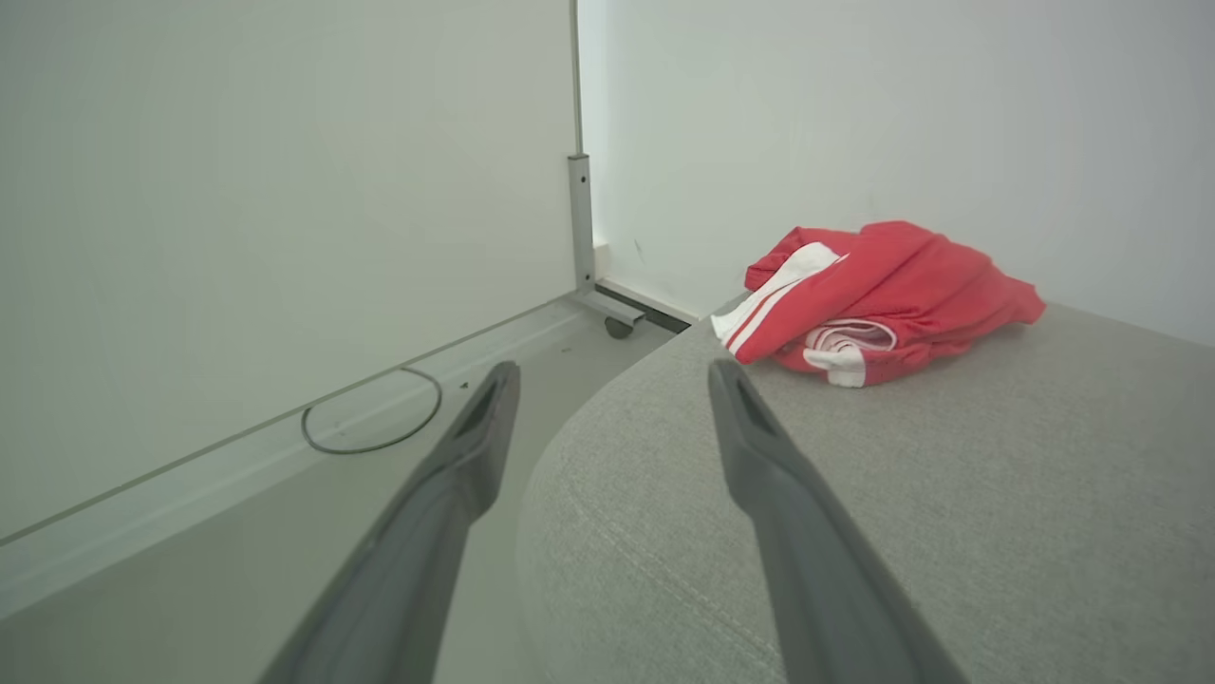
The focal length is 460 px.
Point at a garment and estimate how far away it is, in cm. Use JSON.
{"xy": [875, 300], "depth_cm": 32.4}
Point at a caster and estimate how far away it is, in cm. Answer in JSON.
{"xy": [618, 329], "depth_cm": 105.6}
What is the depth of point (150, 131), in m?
0.502
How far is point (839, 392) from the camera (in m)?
0.339
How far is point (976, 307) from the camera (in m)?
0.324
